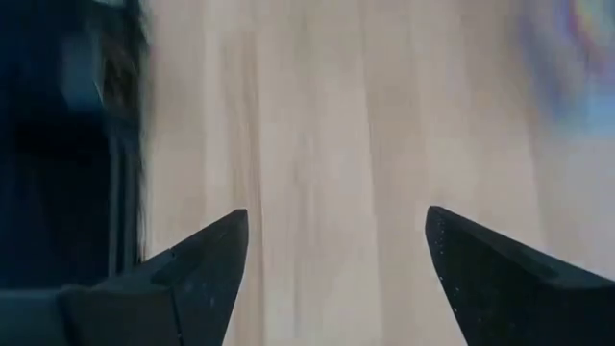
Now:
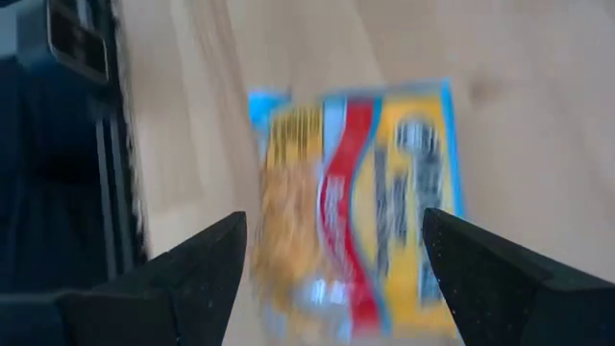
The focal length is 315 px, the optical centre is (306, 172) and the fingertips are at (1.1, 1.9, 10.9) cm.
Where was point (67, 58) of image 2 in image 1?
[108, 97]
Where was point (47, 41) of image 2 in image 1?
[95, 83]
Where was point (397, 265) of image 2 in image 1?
out of view
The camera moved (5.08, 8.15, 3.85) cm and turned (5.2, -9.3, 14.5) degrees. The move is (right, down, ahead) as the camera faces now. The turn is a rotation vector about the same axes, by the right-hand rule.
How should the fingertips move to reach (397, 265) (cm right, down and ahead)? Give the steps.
In image 1: out of view, so can't triangulate
Estimated depth ≈ 15.4 cm
Right of the camera = (x − centre x) × depth / focal length = (397 − 306) × 15.4 / 315 = 4.4 cm
Down from the camera = (y − centre y) × depth / focal length = (265 − 172) × 15.4 / 315 = 4.5 cm
Offset = (right, down, depth) − fingertips = (4.4, 4.5, 15.4) − (1.1, 1.9, 10.9) = (3.3, 2.6, 4.5) cm
Would closing now pinch that exact spot? no
